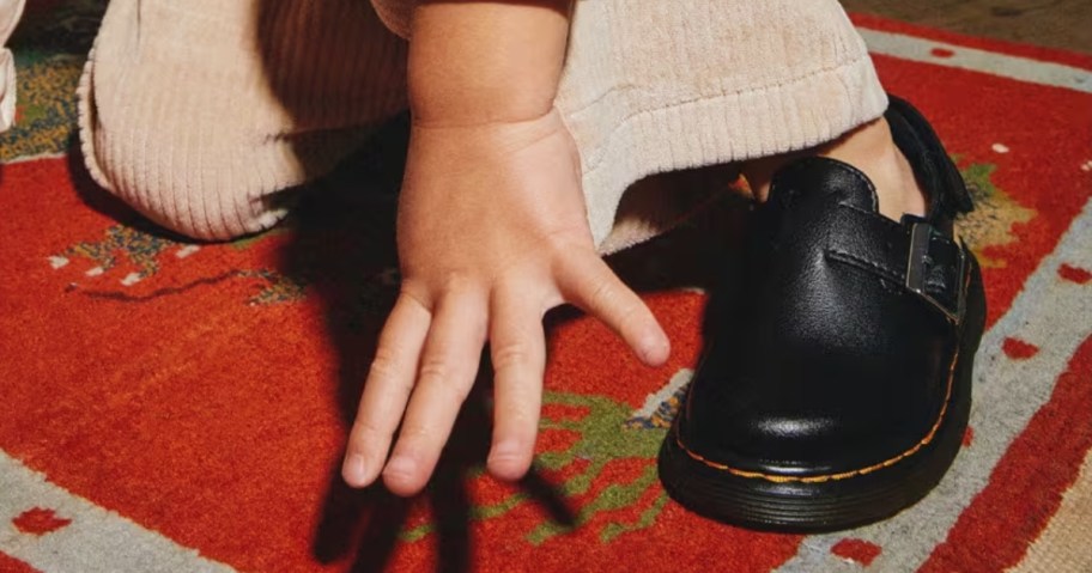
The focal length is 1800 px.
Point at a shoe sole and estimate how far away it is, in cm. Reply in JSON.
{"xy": [833, 489], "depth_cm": 43.5}
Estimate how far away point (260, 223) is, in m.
0.575
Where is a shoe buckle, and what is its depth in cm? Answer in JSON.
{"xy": [922, 270], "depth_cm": 47.5}
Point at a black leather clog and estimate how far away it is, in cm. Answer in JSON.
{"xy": [832, 353], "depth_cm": 45.6}
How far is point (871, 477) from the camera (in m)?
0.438
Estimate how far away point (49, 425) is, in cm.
47.5
